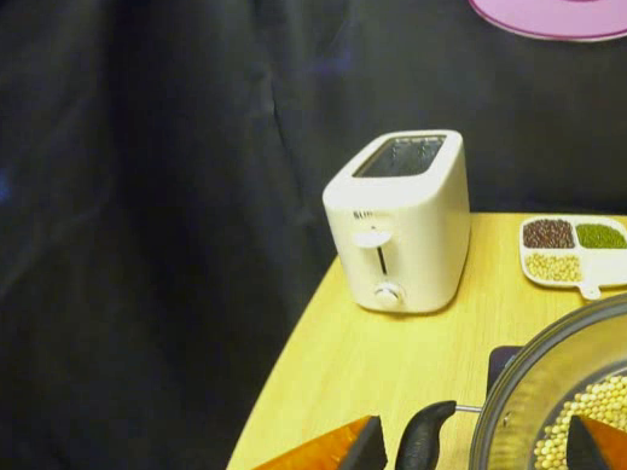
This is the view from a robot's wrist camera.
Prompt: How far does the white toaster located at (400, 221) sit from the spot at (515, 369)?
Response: Around 0.199 m.

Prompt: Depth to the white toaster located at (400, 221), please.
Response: Around 0.353 m.

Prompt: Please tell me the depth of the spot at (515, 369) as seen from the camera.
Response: Around 0.187 m.

